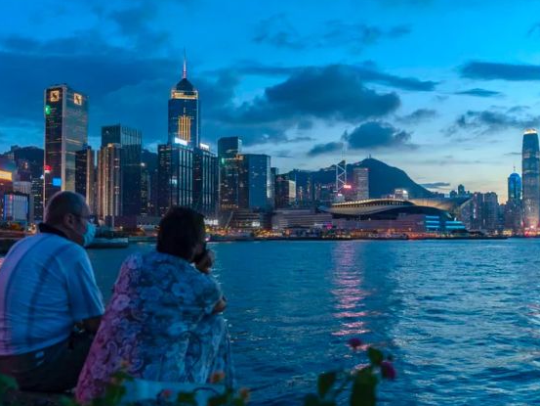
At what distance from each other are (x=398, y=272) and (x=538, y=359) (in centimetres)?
2807

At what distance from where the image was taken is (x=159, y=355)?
2929 millimetres

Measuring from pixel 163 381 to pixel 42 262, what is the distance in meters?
1.28

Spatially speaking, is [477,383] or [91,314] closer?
[91,314]

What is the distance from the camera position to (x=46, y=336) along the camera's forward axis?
3654 mm

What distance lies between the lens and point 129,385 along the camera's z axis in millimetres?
2598

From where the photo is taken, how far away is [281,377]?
30.4 feet

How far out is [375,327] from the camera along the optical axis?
14.9 metres

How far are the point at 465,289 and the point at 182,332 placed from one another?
2584cm

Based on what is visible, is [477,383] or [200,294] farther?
[477,383]

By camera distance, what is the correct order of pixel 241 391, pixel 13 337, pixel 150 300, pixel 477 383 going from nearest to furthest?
pixel 241 391, pixel 150 300, pixel 13 337, pixel 477 383

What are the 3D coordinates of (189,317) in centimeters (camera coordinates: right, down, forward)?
(-45, 64, 298)

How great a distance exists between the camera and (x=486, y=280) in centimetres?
3181

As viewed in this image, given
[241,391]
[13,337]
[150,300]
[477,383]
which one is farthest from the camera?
[477,383]

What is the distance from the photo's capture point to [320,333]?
1373 cm

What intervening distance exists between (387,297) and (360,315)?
5899 mm

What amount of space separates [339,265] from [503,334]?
3381 centimetres

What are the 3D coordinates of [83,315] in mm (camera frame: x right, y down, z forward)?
(-1302, 785, 3706)

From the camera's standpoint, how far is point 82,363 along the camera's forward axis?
380 cm

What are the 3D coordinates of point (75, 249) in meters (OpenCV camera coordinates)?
(-1.34, 0.32, 3.66)

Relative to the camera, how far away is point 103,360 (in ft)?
9.85

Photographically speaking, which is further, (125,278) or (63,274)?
(63,274)

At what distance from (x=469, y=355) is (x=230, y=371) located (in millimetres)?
9350
